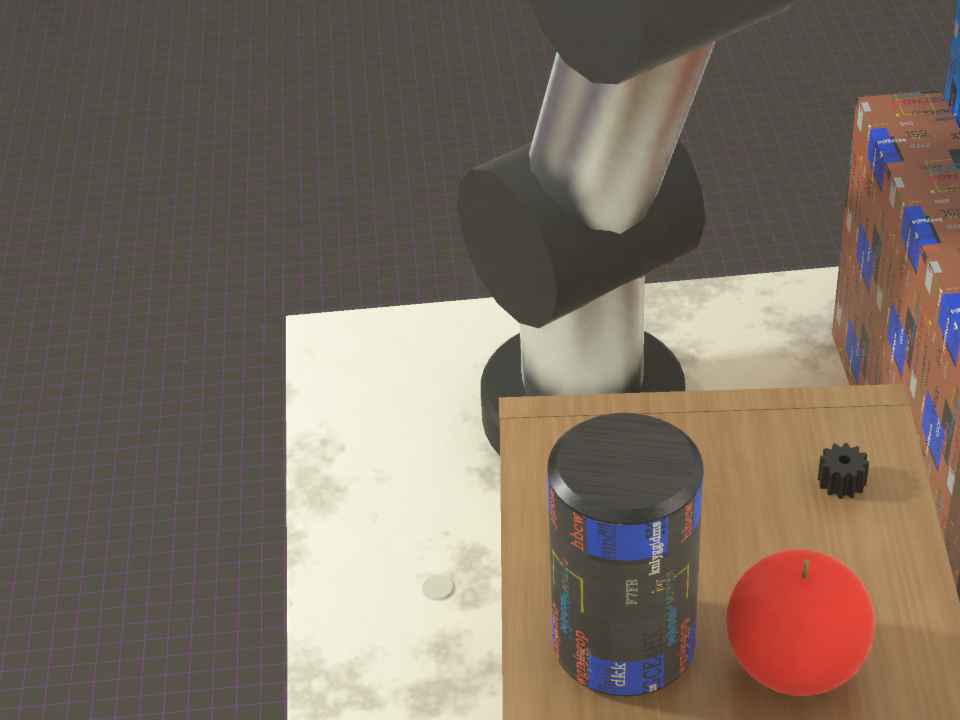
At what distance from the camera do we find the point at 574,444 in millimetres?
784

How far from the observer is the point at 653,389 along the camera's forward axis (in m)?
1.210

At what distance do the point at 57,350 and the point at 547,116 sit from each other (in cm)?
181.6

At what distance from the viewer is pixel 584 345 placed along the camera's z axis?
3.769 feet

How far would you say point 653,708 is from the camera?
0.829 m

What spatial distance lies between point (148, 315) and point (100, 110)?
0.583 meters

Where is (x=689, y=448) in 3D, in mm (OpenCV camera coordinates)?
(89, 38, 779)

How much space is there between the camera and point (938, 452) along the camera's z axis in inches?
41.41

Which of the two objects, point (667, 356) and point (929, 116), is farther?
point (667, 356)

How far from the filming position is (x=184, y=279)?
2.833m

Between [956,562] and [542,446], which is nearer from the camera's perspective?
[542,446]

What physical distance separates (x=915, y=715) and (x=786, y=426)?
191 millimetres

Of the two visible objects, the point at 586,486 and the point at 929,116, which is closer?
the point at 586,486

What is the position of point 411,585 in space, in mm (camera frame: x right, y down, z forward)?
(-43, 140, 1139)

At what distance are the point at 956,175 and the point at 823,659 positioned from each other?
40.9cm

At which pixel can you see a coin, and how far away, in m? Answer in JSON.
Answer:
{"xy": [437, 587], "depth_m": 1.134}

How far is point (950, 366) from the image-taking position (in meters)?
1.012

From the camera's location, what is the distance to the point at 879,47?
322.7cm
